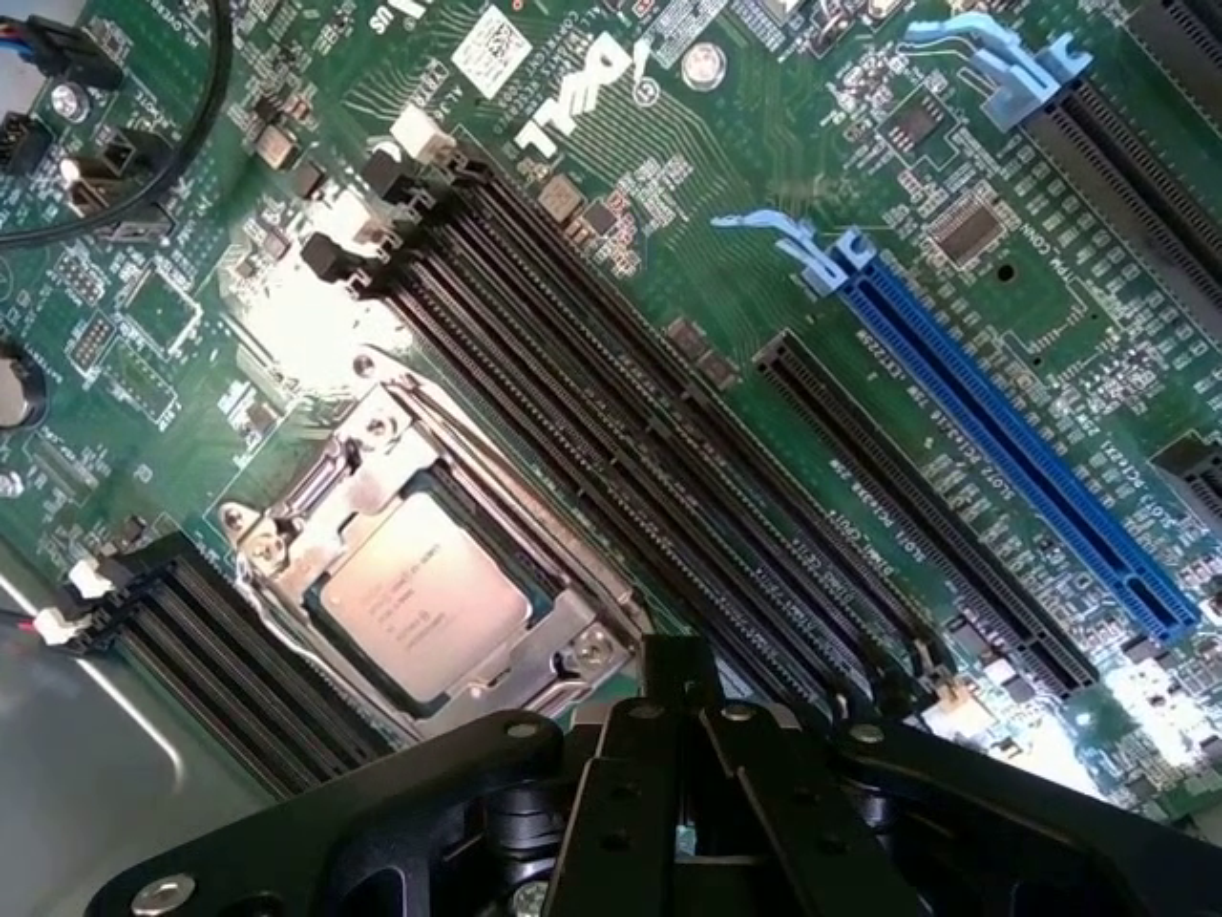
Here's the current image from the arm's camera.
If this photo were printed on thin paper and viewed from the back against a light, which side would the cpu be on, right or left?
(A) left (B) right
(B)
To push the motherboard at (802, 230) off the nearer of the photo's left and right edges, which side of it do I poke, left or right?
(A) right (B) left
(B)
To get the motherboard at (802, 230) out of the picture by the shortest sideways route, do I slide it left or right?
(A) left (B) right
(B)
